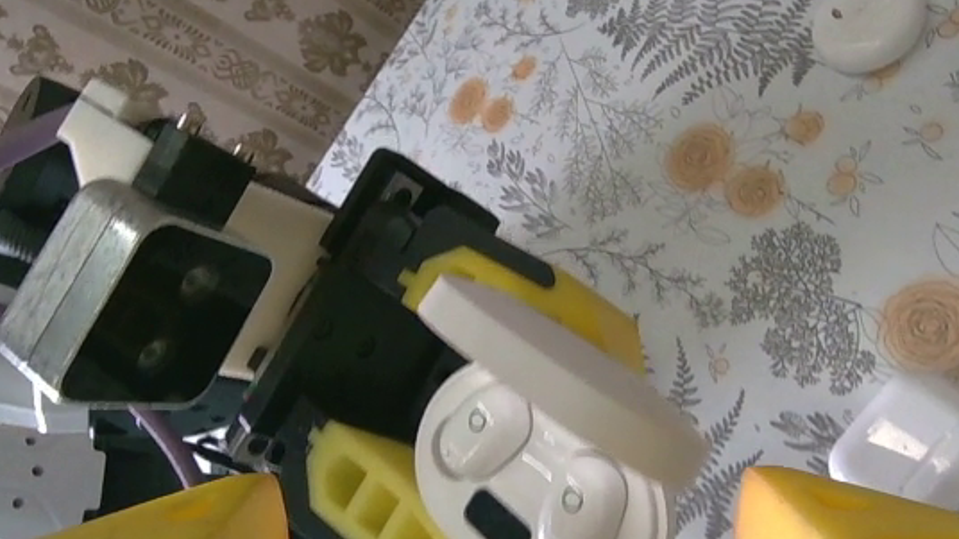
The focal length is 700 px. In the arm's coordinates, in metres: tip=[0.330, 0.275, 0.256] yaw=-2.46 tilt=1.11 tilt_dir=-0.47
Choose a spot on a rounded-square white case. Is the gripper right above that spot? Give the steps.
Rounded-square white case: pixel (918, 439)
Where the gripper would land: (673, 533)
Offset right in the image ≈ 0.016 m
Offset up in the image ≈ 0.044 m
Image right, in the arm's axes = (cos(yaw), sin(yaw)) = (cos(-2.46), sin(-2.46)) = (-0.777, -0.630)
Image up, in the arm's axes = (-sin(yaw), cos(yaw)) = (0.630, -0.777)
Move = offset right * image right + offset up * image up = 0.016 * (-0.777, -0.630) + 0.044 * (0.630, -0.777) = (0.015, -0.044) m
Goal = tip + move = (0.330, 0.275) + (0.015, -0.044) = (0.345, 0.231) m
Distance to move = sqrt(0.015^2 + (-0.044)^2) = 0.046 m
Lined up (within 0.02 m)? 0.046 >= 0.02, so no
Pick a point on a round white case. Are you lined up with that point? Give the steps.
Round white case: pixel (868, 22)
Where the gripper would land: (673, 533)
Offset right in the image ≈ 0.049 m
Offset up in the image ≈ 0.230 m
Image right, in the arm's axes = (cos(yaw), sin(yaw)) = (cos(-2.46), sin(-2.46)) = (-0.777, -0.630)
Image up, in the arm's axes = (-sin(yaw), cos(yaw)) = (0.630, -0.777)
Move = offset right * image right + offset up * image up = 0.049 * (-0.777, -0.630) + 0.230 * (0.630, -0.777) = (0.107, -0.210) m
Goal = tip + move = (0.330, 0.275) + (0.107, -0.210) = (0.437, 0.065) m
Distance to move = sqrt(0.107^2 + (-0.210)^2) = 0.236 m
Lined up (within 0.02 m)? 0.236 >= 0.02, so no
